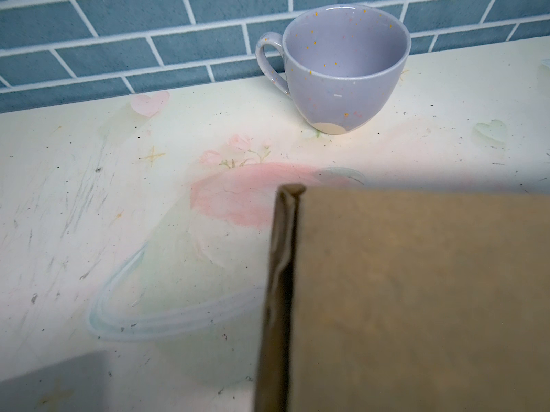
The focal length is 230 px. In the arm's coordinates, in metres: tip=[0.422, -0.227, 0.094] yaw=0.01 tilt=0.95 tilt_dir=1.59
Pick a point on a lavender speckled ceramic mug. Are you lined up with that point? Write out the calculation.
Lavender speckled ceramic mug: at (344, 46)
Where the gripper would land, going straight down: (293, 358)
Offset right in the picture ≈ 0.063 m
Offset up in the picture ≈ 0.292 m
Picture right, in the arm's axes = (cos(yaw), sin(yaw)) = (cos(0.01), sin(0.01)) = (1.000, 0.010)
Picture up, in the arm's axes = (-sin(yaw), cos(yaw)) = (-0.010, 1.000)
Move = offset right · picture right + offset up · picture up = 0.063 · (1.000, 0.010) + 0.292 · (-0.010, 1.000) = (0.060, 0.293) m
New position = tip + move = (0.422, -0.227) + (0.060, 0.293) = (0.482, 0.066) m
Distance to move = √(0.060² + 0.293²) = 0.299 m
Lined up (within 0.02 m)? 0.299 ≥ 0.02, so no
